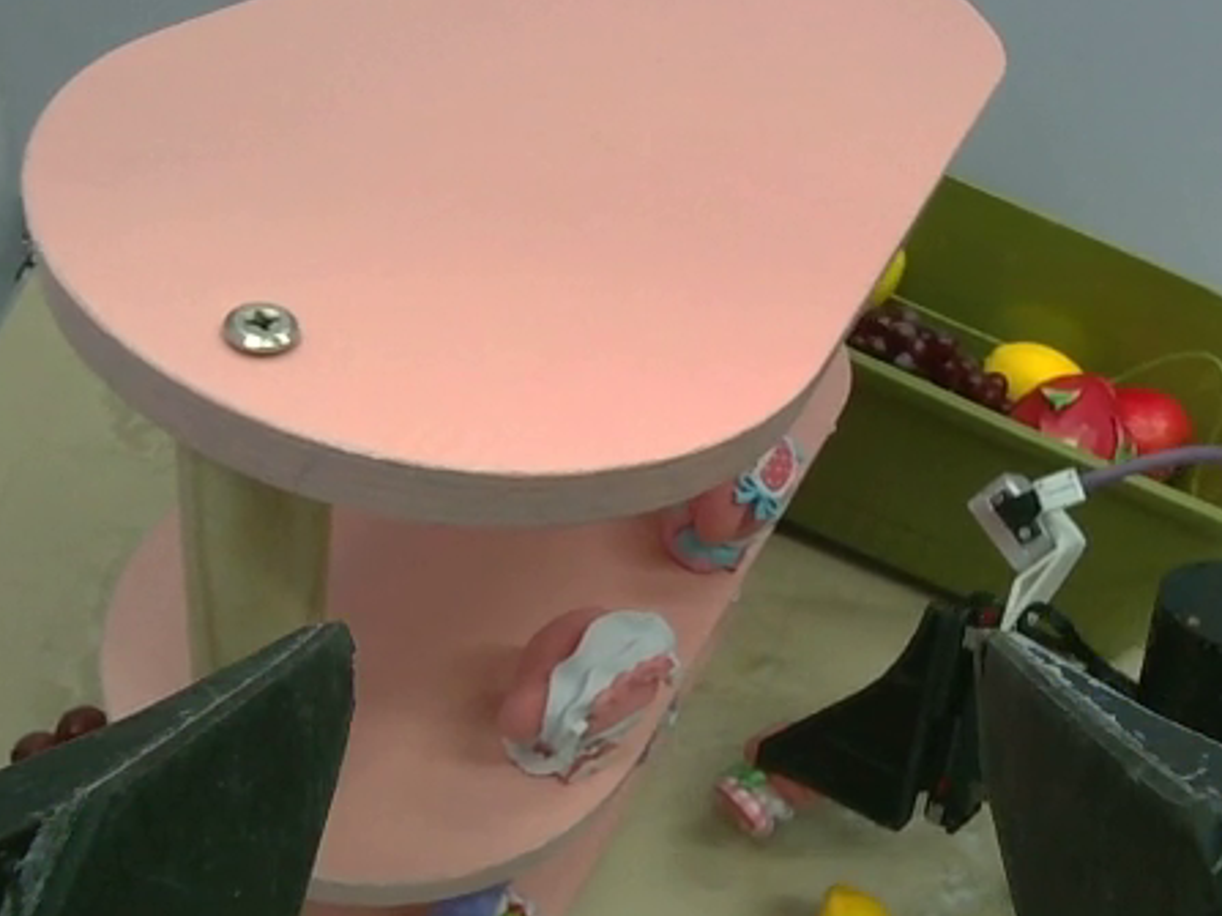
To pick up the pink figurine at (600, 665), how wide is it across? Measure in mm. Roughly 38mm.
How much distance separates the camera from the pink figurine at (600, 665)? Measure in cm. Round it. Depth: 29cm.
